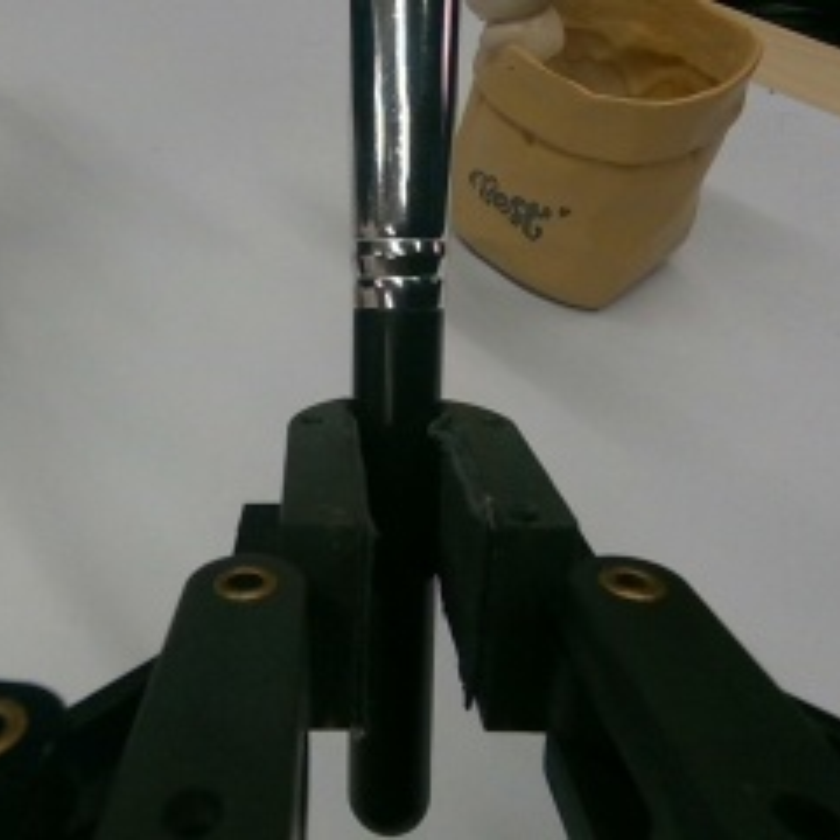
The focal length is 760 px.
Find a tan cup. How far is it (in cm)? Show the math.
Location: (593, 131)
Edges: (474, 85), (699, 181)
Apparent size = sqrt((699 - 474)^2 + (181 - 85)^2) = 245 px
Actual size ≈ 7.2 cm
Distance from the camera = focal length * actual size / apparent size = 760 * 7.2 / 245 = 22.3 cm
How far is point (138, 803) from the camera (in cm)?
4.6
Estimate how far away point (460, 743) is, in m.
0.173
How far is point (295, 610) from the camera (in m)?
0.062
